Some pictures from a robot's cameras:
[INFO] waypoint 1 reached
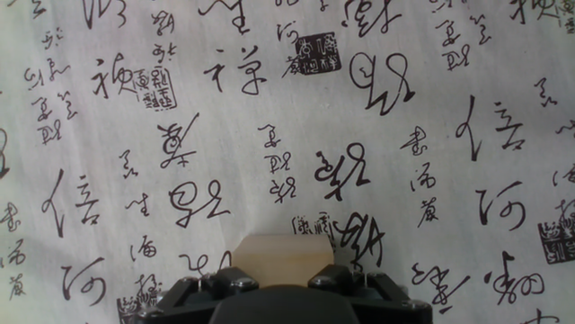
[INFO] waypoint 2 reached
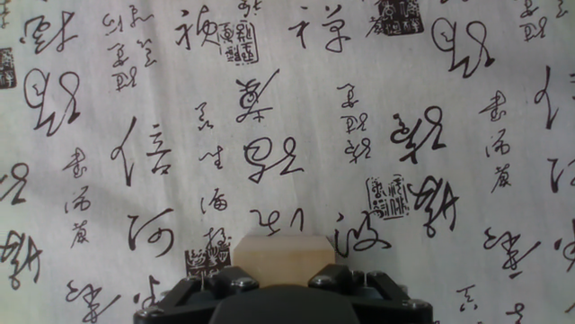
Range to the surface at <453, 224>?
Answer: The depth is 0.294 metres.
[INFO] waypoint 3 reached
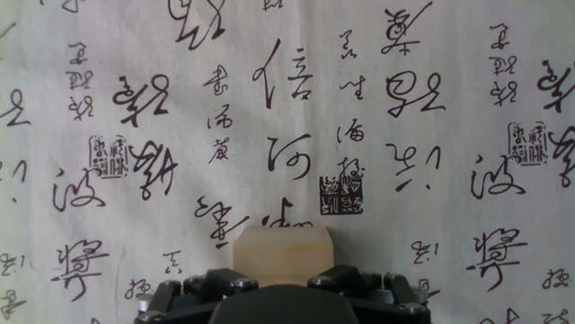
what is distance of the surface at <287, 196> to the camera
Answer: The depth is 0.296 metres.
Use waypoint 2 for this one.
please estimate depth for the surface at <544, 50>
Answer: Its depth is about 0.298 metres.
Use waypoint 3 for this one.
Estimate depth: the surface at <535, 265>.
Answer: Approximately 0.294 metres.
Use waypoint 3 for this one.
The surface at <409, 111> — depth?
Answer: The depth is 0.296 metres.
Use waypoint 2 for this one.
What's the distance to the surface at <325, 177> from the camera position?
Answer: 0.297 metres, roughly.
